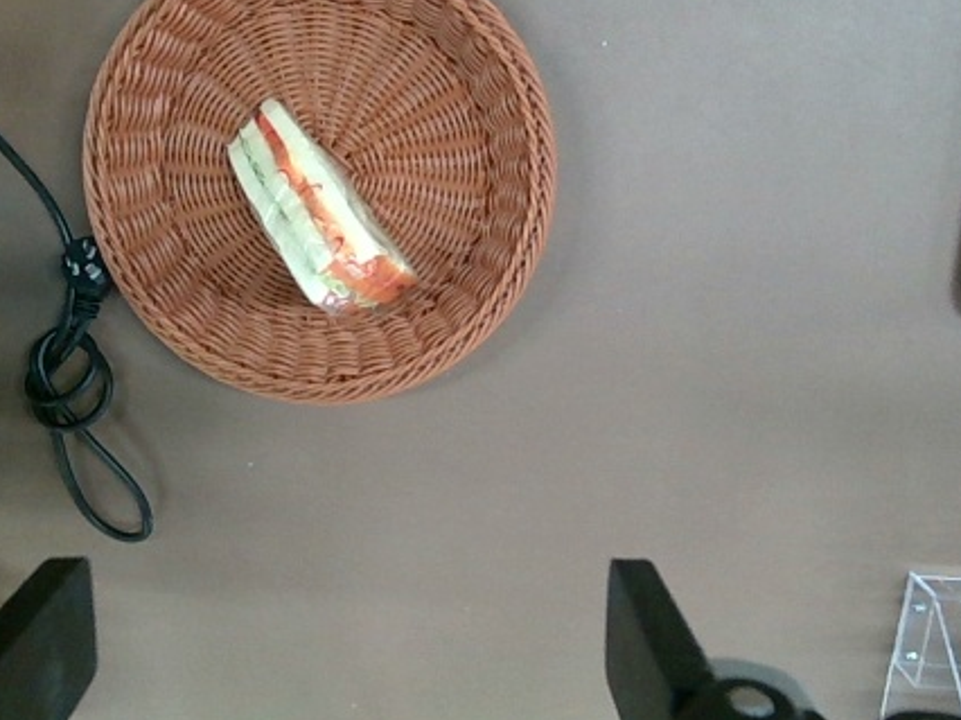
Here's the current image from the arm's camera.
### The round reddish-brown basket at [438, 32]: how far above or below the gripper axis, as the wrist camera sees it (cm)? A rough figure will do. Spell it out.
Fifteen centimetres up

### The sandwich: how far above or below the gripper axis, as the wrist camera sees it (cm)? A rough figure will do. Spell it out.
Four centimetres up

### Is the round reddish-brown basket beyond where the jaws end up after a 20 centimetres advance along their pointing direction?
Yes

